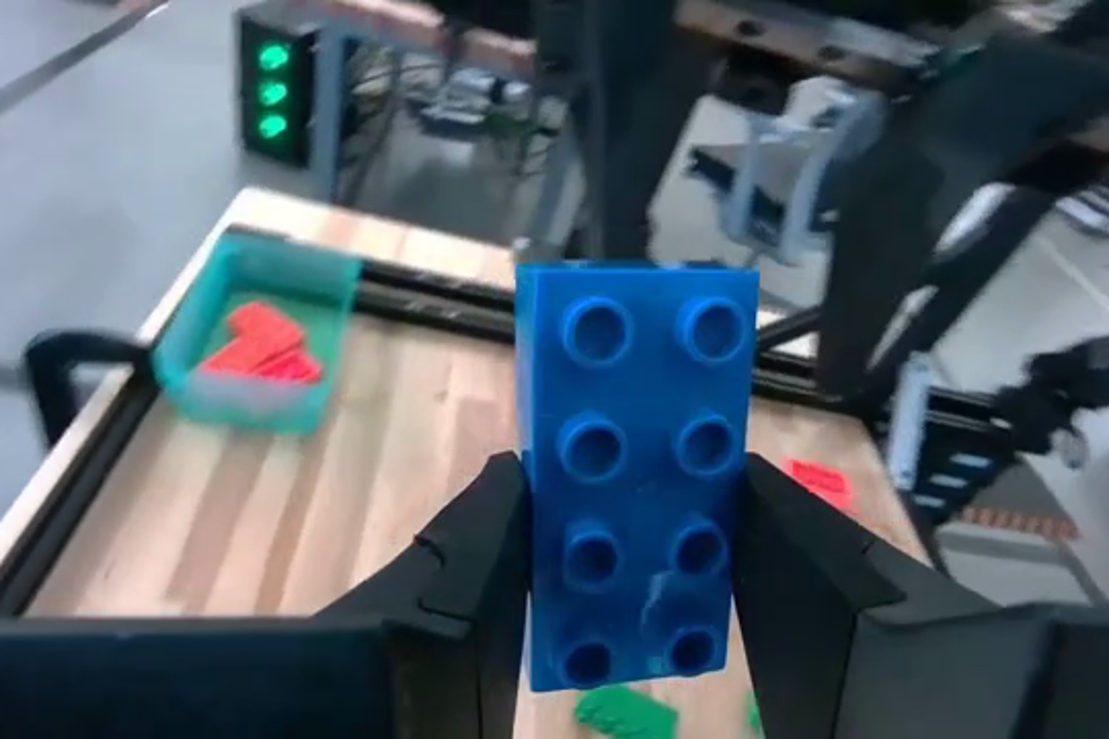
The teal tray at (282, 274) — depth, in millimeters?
647 mm

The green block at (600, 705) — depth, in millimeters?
438 mm

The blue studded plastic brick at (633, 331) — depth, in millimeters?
98 mm

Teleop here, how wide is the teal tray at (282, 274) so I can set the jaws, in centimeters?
14 cm

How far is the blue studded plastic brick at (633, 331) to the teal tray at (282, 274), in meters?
0.63 m

